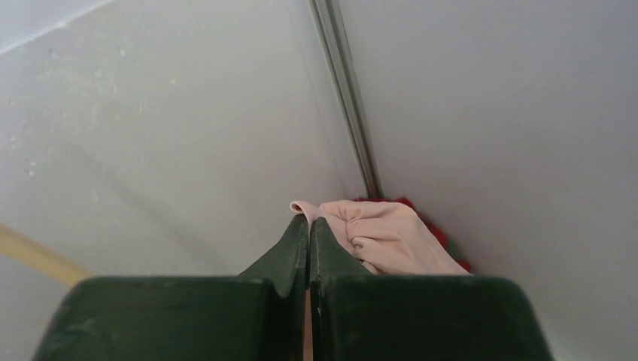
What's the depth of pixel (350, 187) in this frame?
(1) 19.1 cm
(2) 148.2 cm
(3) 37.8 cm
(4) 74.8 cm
4
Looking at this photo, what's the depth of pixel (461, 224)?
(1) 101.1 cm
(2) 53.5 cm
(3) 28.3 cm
2
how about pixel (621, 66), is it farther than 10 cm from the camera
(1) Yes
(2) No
1
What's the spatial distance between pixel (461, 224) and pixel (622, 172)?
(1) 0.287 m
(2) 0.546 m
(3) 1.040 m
1
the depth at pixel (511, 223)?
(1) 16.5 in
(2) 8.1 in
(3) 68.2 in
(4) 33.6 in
1
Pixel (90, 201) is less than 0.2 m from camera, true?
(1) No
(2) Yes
1
